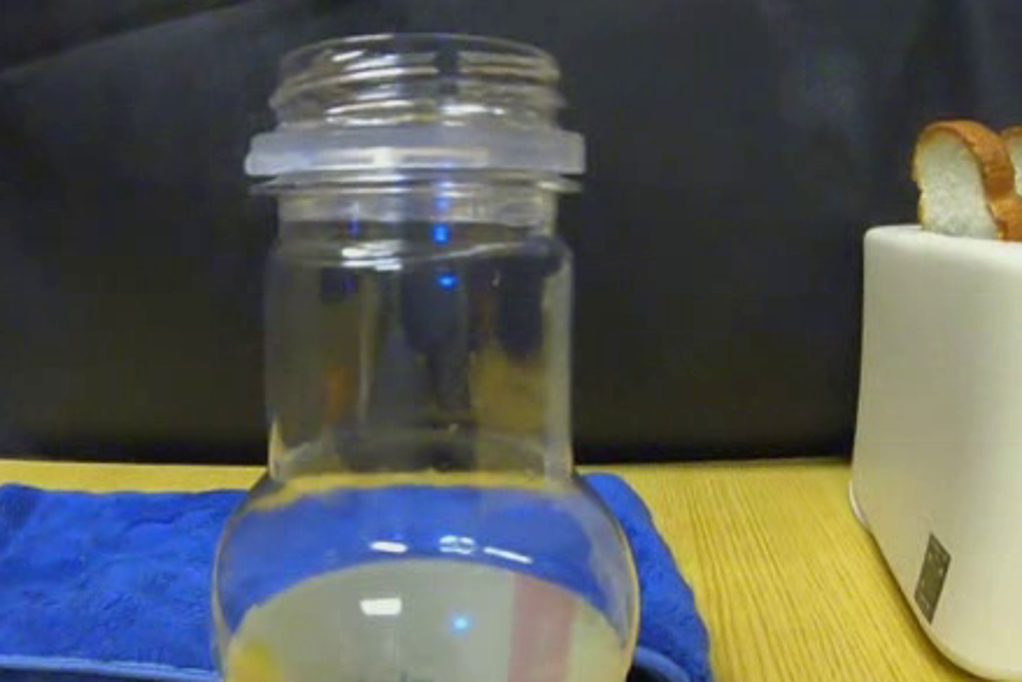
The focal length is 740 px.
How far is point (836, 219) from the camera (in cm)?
35.9
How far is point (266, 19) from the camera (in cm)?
37.1
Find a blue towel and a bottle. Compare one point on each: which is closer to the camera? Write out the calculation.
Blue towel: pixel (45, 627), depth: about 22.8 cm
Bottle: pixel (427, 592), depth: about 8.0 cm
Compare the depths: 8.0 < 22.8
Closer: bottle
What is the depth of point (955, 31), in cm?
29.1
